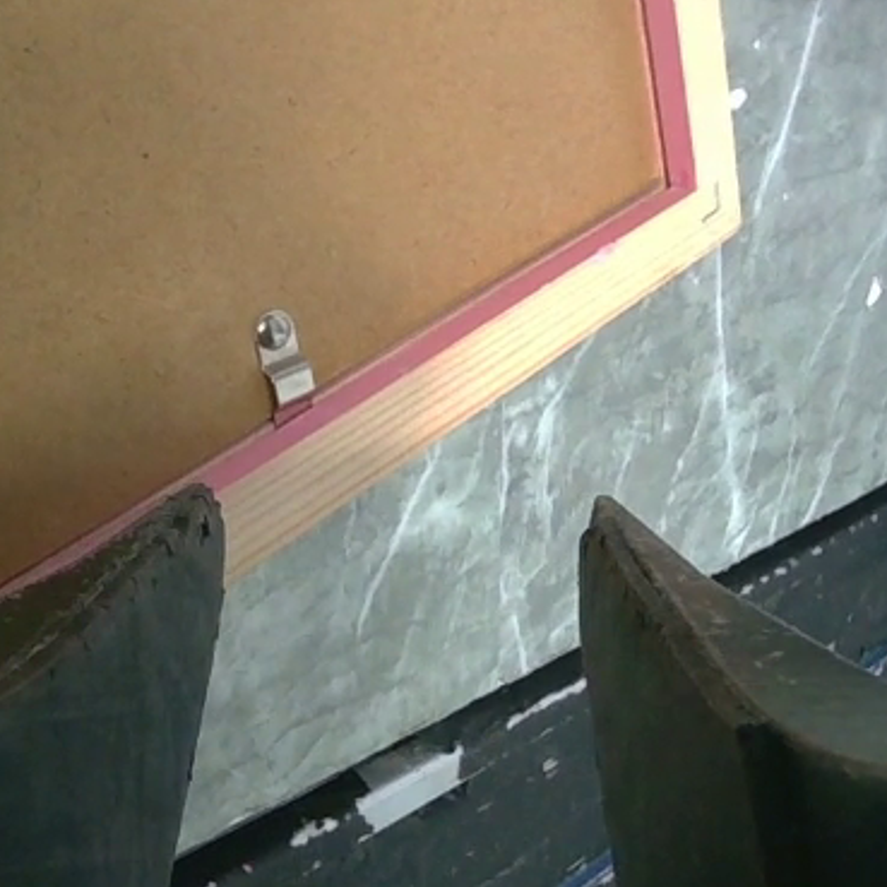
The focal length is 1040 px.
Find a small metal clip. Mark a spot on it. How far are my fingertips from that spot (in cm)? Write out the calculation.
Where the fingertips would meet: at (401, 511), depth ≈ 14.9 cm
Small metal clip: at (287, 371), depth ≈ 17.2 cm
Forward = object depth − fingertip depth = 17.2 − 14.9 = 2.3 cm
Right of the fingertips ≈ -2.0 cm
Down from the fingertips ≈ -2.0 cm
Total distance = √(forward² + right² + down²) = √(2.3² + (-2.0)² + (-2.0)²) = 3.6 cm
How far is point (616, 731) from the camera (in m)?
0.116
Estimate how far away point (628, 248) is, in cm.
21.4
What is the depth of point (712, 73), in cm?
22.1
